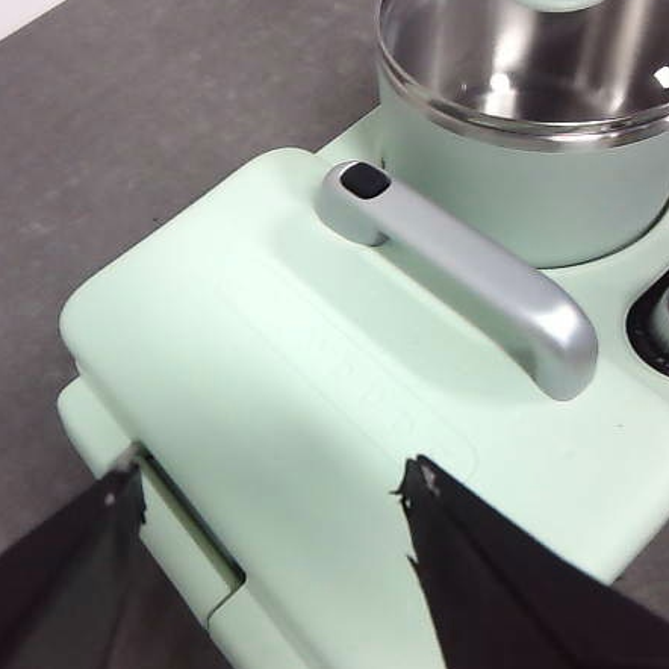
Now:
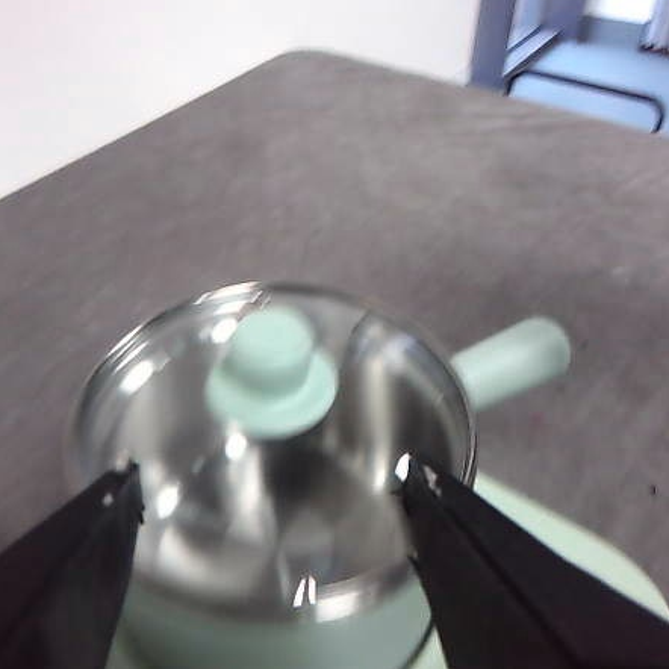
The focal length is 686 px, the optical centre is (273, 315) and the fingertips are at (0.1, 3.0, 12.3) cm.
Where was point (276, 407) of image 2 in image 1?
out of view
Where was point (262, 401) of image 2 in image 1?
out of view
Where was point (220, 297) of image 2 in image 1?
out of view
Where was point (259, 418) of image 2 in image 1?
[546, 0]
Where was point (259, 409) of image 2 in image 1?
out of view
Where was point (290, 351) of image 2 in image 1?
out of view
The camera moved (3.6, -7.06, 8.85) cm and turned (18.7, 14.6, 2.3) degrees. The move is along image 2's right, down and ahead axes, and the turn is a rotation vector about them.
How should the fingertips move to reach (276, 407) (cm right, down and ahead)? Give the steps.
Match in image 1: out of view, so can't triangulate
Depth by eye: about 25.5 cm
Right of the camera = (x - centre x) * depth / focal length = (276 - 273) * 25.5 / 686 = 0.1 cm
Down from the camera = (y - centre y) * depth / focal length = (407 - 315) * 25.5 / 686 = 3.4 cm
Offset = (right, down, depth) - fingertips = (0.1, 3.4, 25.5) - (0.1, 3.0, 12.3) = (0.0, 0.4, 13.2) cm
Would the fingertips close on that exact spot? no
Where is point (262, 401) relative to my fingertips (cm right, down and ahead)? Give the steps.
Match in image 1: out of view, so can't triangulate
Depth by eye: about 25.6 cm
Right of the camera = (x - centre x) * depth / focal length = (262 - 273) * 25.6 / 686 = -0.4 cm
Down from the camera = (y - centre y) * depth / focal length = (401 - 315) * 25.6 / 686 = 3.2 cm
Offset = (right, down, depth) - fingertips = (-0.4, 3.2, 25.6) - (0.1, 3.0, 12.3) = (-0.5, 0.2, 13.3) cm
Would the fingertips close on that exact spot? no
